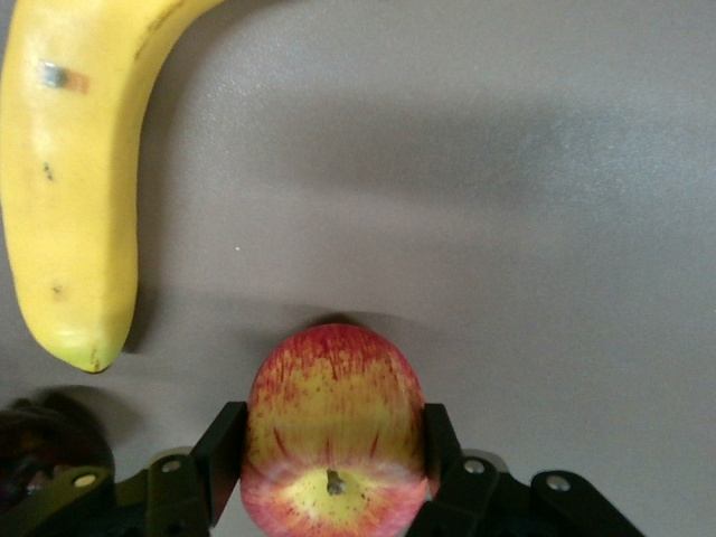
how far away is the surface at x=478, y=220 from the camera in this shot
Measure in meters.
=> 0.174 m
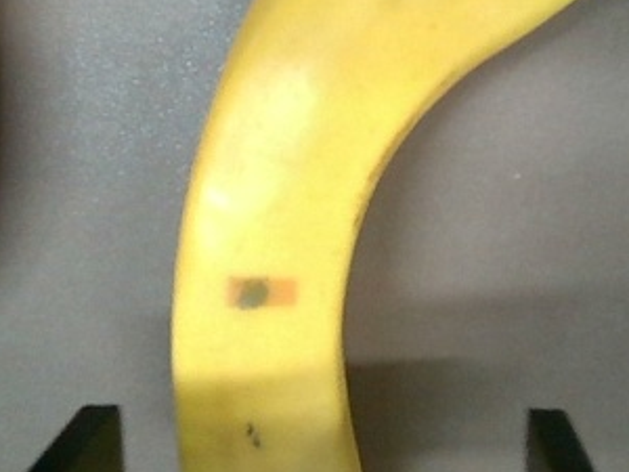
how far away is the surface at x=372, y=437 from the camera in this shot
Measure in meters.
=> 0.188 m
